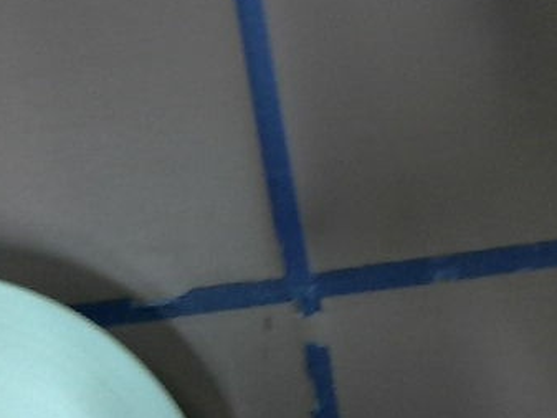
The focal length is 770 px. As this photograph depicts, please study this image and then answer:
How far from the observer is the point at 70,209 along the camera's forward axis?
28.3 centimetres

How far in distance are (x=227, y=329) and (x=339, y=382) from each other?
4.6 centimetres

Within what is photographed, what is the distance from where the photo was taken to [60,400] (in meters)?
0.284

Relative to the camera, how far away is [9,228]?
284mm

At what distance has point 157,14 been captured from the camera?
0.276m

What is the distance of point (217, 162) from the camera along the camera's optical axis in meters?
0.279

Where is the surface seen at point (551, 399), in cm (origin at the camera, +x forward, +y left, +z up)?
(28.2, -10.1, -7.0)

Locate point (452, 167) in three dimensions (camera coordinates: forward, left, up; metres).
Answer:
(0.276, -0.063, 0.015)

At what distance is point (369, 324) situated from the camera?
28.2cm

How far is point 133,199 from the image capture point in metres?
0.282

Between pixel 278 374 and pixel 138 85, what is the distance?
11.8 centimetres

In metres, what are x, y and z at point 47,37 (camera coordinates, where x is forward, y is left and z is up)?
(0.278, 0.083, 0.062)

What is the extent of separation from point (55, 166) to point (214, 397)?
10.3cm

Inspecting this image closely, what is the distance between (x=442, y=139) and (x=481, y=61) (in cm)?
3.1

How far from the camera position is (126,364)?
0.875 ft

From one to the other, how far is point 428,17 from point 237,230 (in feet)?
0.339

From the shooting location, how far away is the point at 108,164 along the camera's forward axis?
281 mm

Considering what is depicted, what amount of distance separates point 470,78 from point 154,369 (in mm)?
157
